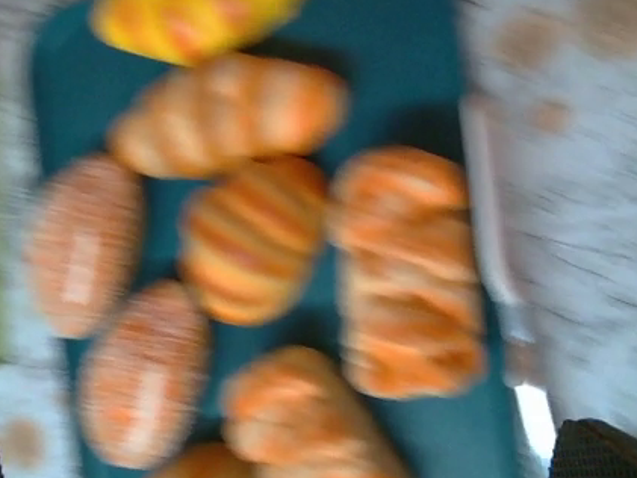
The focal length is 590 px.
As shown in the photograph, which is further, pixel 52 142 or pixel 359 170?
pixel 52 142

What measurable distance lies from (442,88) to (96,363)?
0.739ft

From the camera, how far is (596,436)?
0.088 m

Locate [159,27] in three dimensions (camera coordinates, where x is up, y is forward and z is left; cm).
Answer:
(11.0, 30.5, 8.3)

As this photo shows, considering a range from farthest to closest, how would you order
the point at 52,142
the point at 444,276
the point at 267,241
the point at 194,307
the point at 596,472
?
1. the point at 52,142
2. the point at 194,307
3. the point at 267,241
4. the point at 444,276
5. the point at 596,472

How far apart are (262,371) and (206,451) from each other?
0.075m

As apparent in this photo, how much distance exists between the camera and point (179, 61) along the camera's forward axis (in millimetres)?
316

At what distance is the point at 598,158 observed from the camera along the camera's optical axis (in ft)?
0.903

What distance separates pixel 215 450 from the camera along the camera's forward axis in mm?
320

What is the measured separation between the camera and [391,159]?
26.1 centimetres

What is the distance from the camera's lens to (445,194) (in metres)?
0.258

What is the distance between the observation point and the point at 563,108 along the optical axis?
27.9cm

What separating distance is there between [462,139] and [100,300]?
0.691 feet

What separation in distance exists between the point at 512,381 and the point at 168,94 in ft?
0.730

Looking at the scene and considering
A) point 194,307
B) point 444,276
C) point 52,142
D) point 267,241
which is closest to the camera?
point 444,276

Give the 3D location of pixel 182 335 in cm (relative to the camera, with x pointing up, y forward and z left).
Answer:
(-5.1, 30.5, 7.2)

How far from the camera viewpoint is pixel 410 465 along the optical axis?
302mm

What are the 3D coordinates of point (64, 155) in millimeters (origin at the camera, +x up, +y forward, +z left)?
(55, 370, 165)

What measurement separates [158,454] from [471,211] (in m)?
0.207

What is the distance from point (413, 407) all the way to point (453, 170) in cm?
12.2

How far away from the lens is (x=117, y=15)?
31.8cm

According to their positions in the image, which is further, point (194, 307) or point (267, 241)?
point (194, 307)

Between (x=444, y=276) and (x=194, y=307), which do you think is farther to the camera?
(x=194, y=307)
